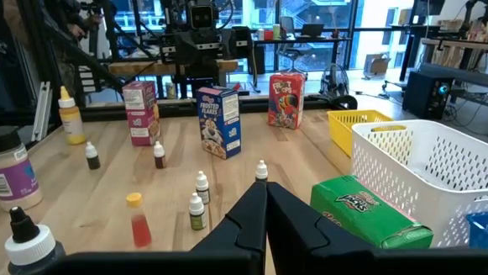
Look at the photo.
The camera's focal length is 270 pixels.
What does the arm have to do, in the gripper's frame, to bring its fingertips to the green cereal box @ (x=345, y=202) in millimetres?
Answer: 58 mm right, 43 mm down, 64 mm forward.
